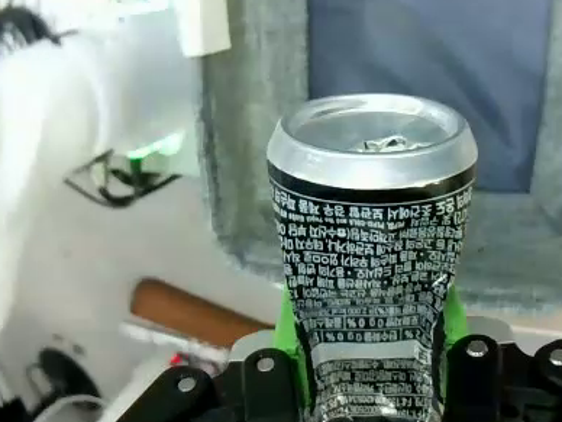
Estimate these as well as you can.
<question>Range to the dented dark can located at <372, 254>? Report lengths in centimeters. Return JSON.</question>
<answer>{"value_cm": 10.4}</answer>
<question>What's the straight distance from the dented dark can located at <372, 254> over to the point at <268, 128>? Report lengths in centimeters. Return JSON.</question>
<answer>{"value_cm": 26.1}</answer>
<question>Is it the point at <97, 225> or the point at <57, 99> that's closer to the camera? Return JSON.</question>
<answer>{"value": "point at <57, 99>"}</answer>
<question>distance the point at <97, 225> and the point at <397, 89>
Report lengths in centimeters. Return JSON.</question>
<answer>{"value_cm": 157.9}</answer>
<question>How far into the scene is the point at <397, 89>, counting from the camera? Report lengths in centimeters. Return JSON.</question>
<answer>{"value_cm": 33.6}</answer>
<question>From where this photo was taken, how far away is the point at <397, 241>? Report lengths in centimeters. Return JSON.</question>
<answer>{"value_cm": 10.2}</answer>
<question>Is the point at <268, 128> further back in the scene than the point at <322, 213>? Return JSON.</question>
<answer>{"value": true}</answer>
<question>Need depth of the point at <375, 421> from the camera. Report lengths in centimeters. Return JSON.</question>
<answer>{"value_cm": 11.8}</answer>
